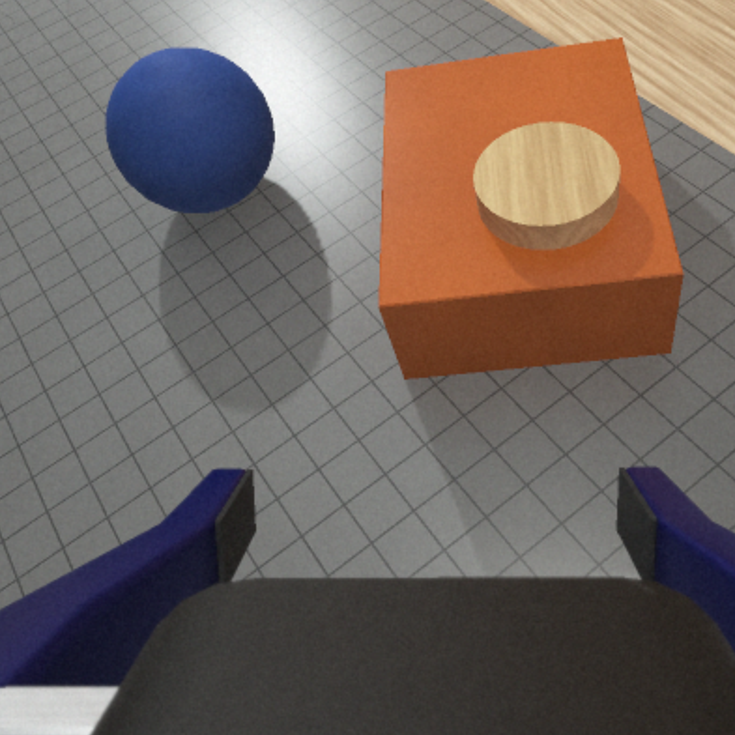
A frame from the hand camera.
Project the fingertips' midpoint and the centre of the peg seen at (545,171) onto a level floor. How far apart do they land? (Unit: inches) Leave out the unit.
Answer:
4.2
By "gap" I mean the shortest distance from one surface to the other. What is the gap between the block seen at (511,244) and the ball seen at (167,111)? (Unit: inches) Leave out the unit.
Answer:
1.7
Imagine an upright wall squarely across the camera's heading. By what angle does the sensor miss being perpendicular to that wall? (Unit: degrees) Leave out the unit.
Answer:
35
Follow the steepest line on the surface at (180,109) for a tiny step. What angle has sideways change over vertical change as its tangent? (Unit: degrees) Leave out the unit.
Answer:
52
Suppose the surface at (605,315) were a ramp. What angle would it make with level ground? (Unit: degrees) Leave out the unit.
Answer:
90
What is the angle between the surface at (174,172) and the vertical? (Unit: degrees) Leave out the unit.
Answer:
13
